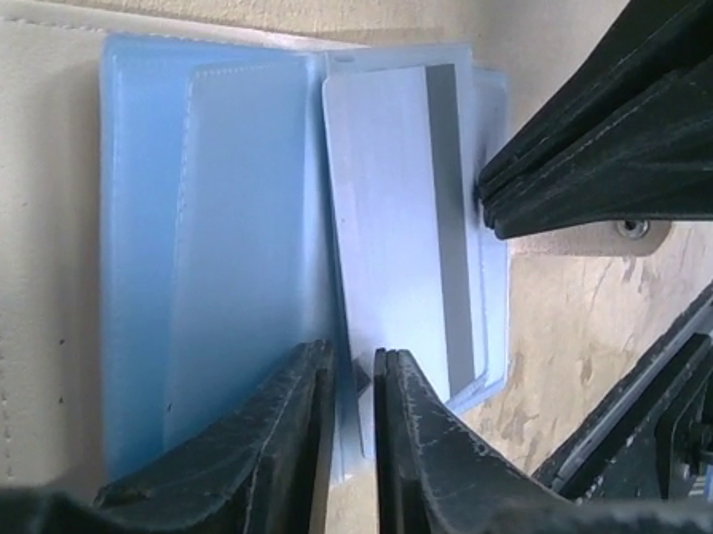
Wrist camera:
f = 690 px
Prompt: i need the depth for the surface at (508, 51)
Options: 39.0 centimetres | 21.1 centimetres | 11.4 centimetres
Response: 21.1 centimetres

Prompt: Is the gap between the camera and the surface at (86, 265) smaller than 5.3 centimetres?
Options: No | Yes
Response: No

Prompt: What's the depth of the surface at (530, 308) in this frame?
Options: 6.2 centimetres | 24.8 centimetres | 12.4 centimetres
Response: 24.8 centimetres

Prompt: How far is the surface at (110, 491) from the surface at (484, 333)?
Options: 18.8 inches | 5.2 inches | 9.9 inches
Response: 5.2 inches

